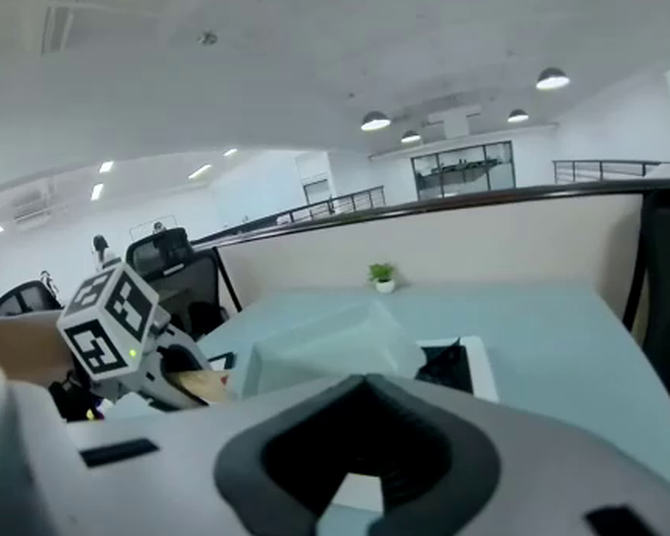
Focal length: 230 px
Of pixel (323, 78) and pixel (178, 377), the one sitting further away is pixel (323, 78).
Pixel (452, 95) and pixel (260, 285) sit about 6.6 metres from each other.
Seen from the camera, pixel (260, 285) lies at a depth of 1.2 metres.
